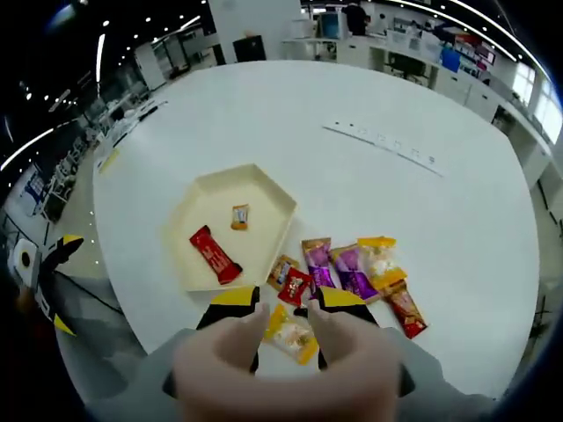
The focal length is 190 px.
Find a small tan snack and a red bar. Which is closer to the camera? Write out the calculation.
Small tan snack: pixel (237, 215), depth: about 26.7 cm
Red bar: pixel (209, 255), depth: about 23.6 cm
Depths: 23.6 < 26.7
Answer: red bar
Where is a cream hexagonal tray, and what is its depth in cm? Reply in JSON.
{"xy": [205, 198], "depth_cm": 31.1}
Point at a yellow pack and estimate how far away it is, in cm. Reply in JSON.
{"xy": [291, 336], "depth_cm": 16.9}
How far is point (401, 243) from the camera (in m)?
0.224
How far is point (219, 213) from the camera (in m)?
0.289
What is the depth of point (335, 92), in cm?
49.0
